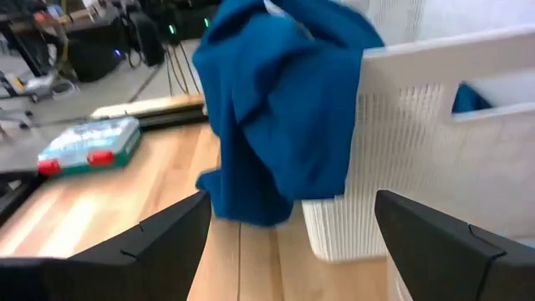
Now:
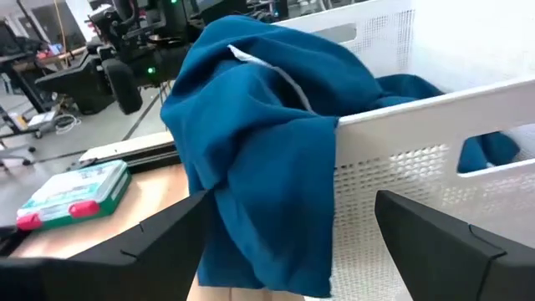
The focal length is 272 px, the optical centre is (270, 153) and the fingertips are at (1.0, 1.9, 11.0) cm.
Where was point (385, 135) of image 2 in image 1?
[397, 72]
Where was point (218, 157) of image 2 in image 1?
[263, 78]
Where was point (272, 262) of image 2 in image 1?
[299, 170]
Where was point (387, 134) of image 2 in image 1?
[398, 71]
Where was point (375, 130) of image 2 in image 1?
[388, 67]
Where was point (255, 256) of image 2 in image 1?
[282, 167]
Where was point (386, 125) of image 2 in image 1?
[399, 63]
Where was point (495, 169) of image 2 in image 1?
[481, 115]
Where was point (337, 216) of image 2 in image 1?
[353, 142]
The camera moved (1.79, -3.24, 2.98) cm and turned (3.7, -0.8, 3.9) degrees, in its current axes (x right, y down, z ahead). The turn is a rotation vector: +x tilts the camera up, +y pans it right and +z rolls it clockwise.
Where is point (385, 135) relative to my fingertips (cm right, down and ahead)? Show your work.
Same point in image 1: (397, 72)
Lens distortion: small
Corrected for the turn = (397, 72) rotated by (-3.7, 0.8, -3.9) degrees = (394, 82)
Parallax in y = 82 − 135 = -53 px
Pixels from centre = 82 − 153 = -71 px
Depth = (focal length × move down − pixels from centre × move ahead) ÷ parallax = (272 × (-3.24) − (-71) × 2.98) ÷ (-53) = (-881.28 − (-211.58)) ÷ (-53) = -669.7 ÷ (-53) = 12.6 cm
Right of the camera = (x − centre x) × depth ÷ focal length = (385 − 270) × 12.6 ÷ 272 = 5.3 cm
Down from the camera = (y − centre y) × depth ÷ focal length = (135 − 153) × 12.6 ÷ 272 = -0.8 cm
From the fingertips = (right, down, depth) − fingertips = (5.3, -0.8, 12.6) − (1.0, 1.9, 11.0) = (4.3, -2.7, 1.6) cm
Would closing now pinch that exact spot? no
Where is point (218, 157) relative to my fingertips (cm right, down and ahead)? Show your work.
Same point in image 1: (263, 78)
Lens distortion: small
Corrected for the turn = (263, 78) rotated by (-3.7, 0.8, -3.9) degrees = (262, 97)
Parallax in y = 97 − 157 = -60 px
Pixels from centre = 97 − 153 = -56 px
Depth = (focal length × move down − pixels from centre × move ahead) ÷ parallax = (272 × (-3.24) − (-56) × 2.98) ÷ (-60) = (-881.28 − (-166.88)) ÷ (-60) = -714.4 ÷ (-60) = 11.9 cm
Right of the camera = (x − centre x) × depth ÷ focal length = (218 − 270) × 11.9 ÷ 272 = -2.3 cm
Down from the camera = (y − centre y) × depth ÷ focal length = (157 − 153) × 11.9 ÷ 272 = 0.2 cm
From the fingertips = (right, down, depth) − fingertips = (-2.3, 0.2, 11.9) − (1.0, 1.9, 11.0) = (-3.3, -1.7, 0.9) cm
Would closing now pinch that exact spot? maybe
